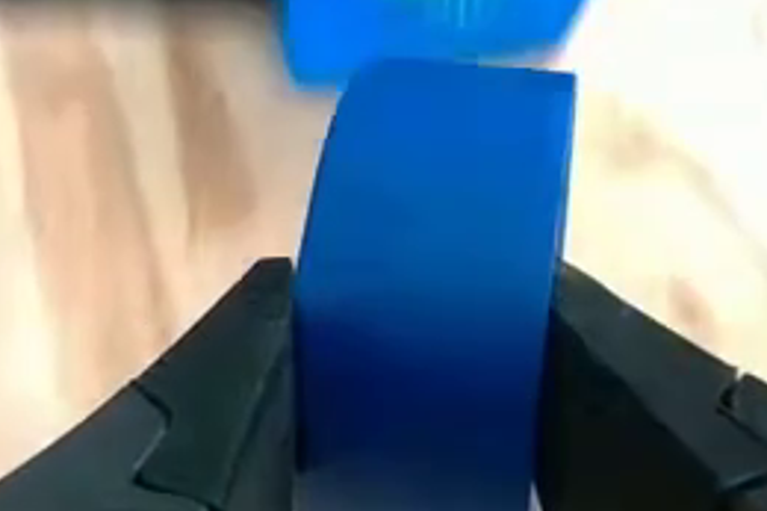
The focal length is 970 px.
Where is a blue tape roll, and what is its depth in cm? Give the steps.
Position in the image: (438, 205)
Opposite edges: (296, 303), (546, 328)
Span in pixels = sqrt((546 - 296)^2 + (328 - 303)^2) = 251 px
True span ≈ 2.4 cm
Distance from the camera = focal length * true span / span in pixels = 970 * 2.4 / 251 = 9.3 cm
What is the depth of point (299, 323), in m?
0.095
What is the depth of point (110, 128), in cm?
39.9
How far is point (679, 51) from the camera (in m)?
0.438
